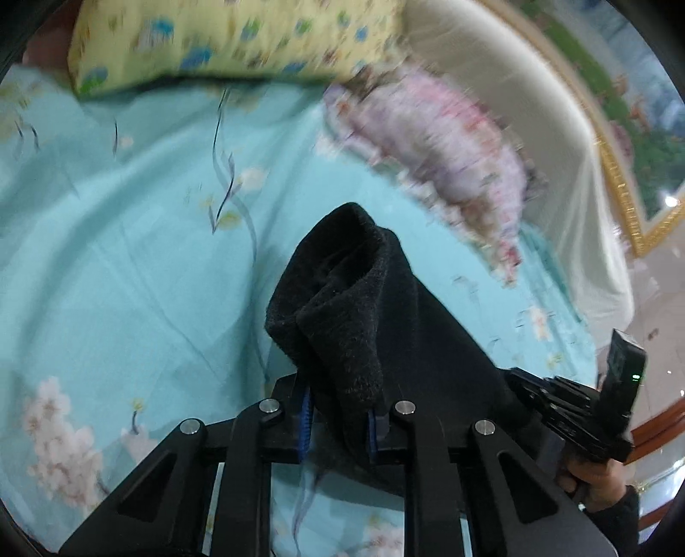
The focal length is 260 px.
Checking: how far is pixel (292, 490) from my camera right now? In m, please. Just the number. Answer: 0.114
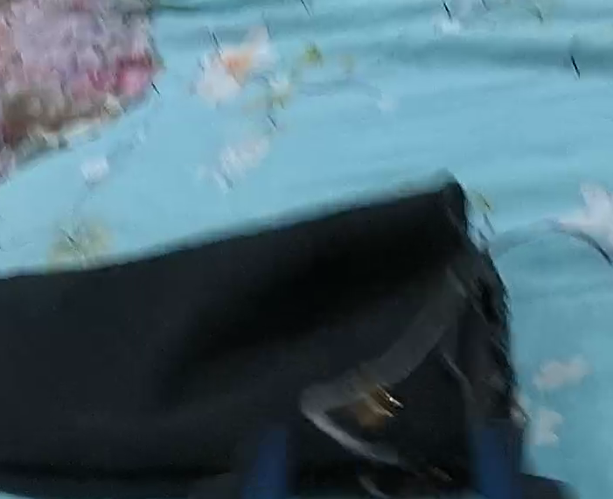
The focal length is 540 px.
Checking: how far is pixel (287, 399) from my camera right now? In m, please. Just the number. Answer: 0.181
